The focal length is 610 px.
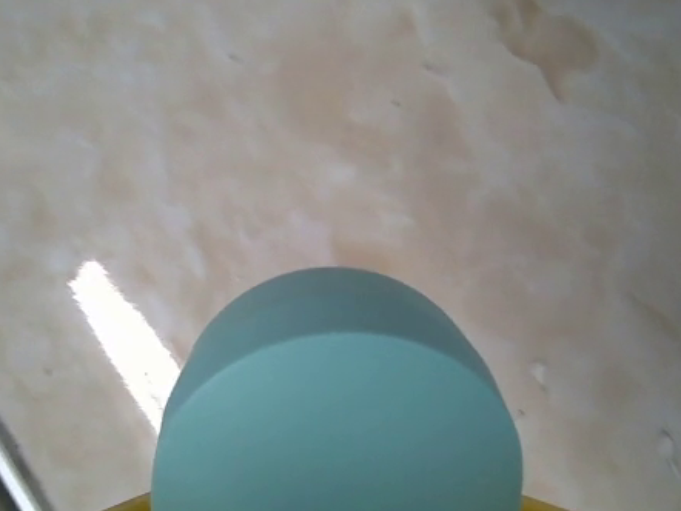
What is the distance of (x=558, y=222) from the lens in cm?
23.4

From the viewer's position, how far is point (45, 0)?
277mm

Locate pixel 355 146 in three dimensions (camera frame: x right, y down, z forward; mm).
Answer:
(6, -44, 249)

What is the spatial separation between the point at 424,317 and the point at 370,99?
0.651 feet

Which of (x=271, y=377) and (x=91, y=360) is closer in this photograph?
(x=271, y=377)

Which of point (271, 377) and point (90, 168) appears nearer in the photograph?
point (271, 377)

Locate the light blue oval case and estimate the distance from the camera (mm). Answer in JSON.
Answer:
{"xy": [338, 456], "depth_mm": 57}

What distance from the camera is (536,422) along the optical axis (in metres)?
0.23

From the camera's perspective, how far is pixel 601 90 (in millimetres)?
238

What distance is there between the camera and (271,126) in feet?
0.84

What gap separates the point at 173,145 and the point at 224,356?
21.6 cm

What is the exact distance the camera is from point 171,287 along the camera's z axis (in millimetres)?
252

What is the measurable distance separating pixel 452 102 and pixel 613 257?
0.09m

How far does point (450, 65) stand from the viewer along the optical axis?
0.25 meters

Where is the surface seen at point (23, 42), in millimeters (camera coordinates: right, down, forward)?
(-144, -97, 276)

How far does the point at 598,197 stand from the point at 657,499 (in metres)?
0.11

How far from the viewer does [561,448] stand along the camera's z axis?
22.3 centimetres

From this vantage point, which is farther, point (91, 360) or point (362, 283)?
point (91, 360)
